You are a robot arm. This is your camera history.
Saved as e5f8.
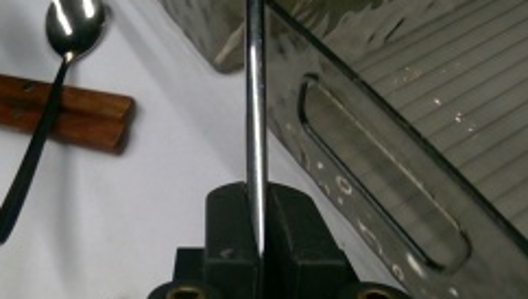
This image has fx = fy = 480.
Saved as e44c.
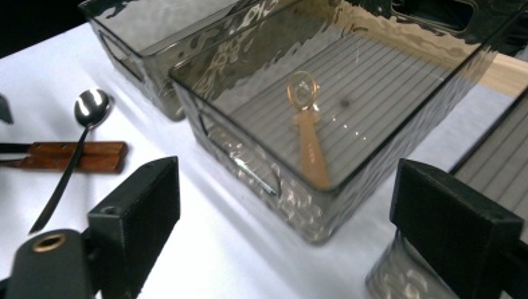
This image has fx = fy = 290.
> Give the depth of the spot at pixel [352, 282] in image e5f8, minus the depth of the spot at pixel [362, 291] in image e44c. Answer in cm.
-10.4
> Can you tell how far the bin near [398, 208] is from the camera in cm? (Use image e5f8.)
17.2
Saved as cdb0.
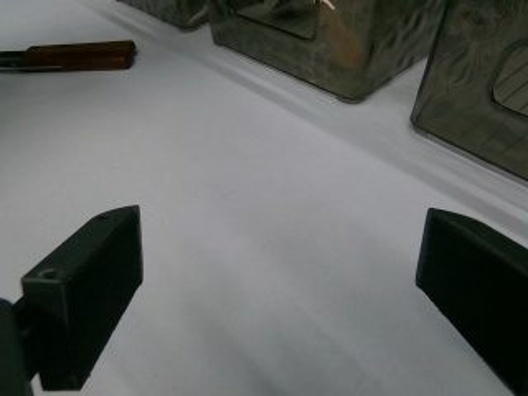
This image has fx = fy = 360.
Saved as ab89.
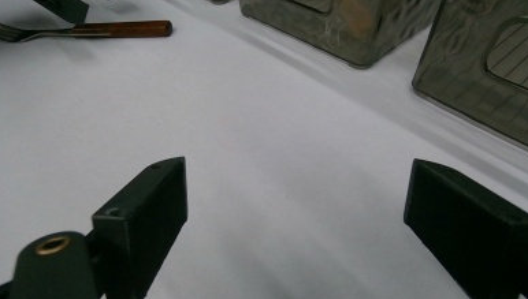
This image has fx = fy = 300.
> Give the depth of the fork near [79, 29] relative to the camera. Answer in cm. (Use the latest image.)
28.7
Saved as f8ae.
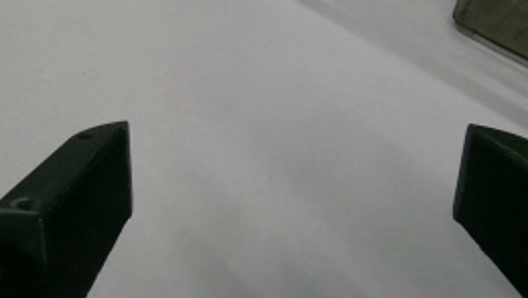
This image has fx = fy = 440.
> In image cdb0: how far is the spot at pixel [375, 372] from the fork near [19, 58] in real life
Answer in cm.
35.0
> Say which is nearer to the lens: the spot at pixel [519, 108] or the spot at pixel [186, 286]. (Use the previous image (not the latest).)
spot at pixel [186, 286]
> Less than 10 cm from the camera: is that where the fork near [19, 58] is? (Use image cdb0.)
No.
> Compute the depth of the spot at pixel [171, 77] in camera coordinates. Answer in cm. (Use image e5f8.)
26.2
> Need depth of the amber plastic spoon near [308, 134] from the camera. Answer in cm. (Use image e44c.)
25.7
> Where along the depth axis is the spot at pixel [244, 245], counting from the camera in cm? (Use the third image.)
16.0
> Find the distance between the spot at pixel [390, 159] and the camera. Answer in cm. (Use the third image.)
19.2
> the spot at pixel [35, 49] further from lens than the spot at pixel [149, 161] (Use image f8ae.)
Yes.
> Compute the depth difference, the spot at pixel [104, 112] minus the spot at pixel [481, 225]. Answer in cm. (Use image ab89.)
14.5
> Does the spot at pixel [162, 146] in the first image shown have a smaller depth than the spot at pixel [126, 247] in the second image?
No.
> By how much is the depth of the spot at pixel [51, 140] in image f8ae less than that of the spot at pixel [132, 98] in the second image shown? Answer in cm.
14.8
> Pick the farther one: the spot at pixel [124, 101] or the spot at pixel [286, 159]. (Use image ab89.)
spot at pixel [124, 101]
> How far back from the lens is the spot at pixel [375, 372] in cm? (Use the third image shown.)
12.2
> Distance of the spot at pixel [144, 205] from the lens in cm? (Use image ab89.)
6.8
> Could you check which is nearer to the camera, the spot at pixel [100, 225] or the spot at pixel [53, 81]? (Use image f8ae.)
spot at pixel [100, 225]
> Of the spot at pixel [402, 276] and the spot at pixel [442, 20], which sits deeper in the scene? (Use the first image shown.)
spot at pixel [442, 20]
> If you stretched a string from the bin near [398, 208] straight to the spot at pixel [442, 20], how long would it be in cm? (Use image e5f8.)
15.4
